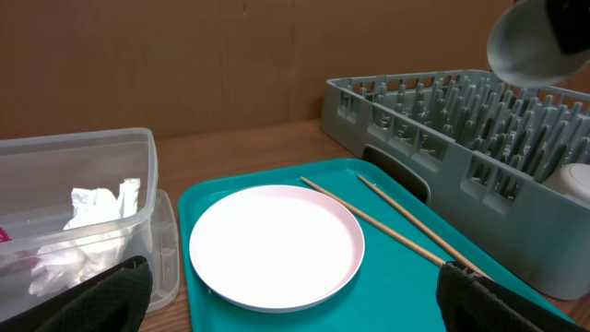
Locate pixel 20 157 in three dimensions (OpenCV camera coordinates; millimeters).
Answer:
(-295, -11, 317)

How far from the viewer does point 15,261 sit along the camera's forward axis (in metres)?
0.200

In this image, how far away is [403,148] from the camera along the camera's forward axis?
453 millimetres

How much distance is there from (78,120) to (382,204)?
20.37 inches

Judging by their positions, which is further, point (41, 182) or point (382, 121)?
point (382, 121)

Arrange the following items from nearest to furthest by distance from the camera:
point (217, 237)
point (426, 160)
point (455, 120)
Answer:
point (217, 237)
point (426, 160)
point (455, 120)

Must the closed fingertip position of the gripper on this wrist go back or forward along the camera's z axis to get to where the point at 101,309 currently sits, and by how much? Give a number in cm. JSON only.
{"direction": "back", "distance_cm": 2.3}

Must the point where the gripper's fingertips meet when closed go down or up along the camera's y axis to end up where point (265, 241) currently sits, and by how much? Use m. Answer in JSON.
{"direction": "down", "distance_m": 0.050}

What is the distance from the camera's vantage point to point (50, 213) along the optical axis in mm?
357

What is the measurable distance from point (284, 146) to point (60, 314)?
0.518m

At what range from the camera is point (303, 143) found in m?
0.589

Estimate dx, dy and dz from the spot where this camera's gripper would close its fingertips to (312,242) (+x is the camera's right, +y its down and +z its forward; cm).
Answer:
(2.0, 5.2, 24.6)

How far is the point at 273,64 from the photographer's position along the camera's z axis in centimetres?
60.4

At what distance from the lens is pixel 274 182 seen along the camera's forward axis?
0.453m

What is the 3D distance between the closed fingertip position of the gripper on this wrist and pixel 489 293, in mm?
53

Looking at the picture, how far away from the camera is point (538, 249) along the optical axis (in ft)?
0.981

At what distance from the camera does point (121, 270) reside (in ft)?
0.263

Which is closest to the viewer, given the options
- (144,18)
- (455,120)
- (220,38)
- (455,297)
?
(455,297)

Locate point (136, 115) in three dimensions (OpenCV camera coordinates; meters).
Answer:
(-0.290, -0.093, 0.542)

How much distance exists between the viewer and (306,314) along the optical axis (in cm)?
26.9

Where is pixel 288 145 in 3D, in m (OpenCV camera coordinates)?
(-0.015, -0.042, 0.577)

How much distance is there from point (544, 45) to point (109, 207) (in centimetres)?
50.6

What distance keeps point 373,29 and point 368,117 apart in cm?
27.5

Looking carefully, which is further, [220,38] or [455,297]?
[220,38]

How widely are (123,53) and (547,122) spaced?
2.452 feet

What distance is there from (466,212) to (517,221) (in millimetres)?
58
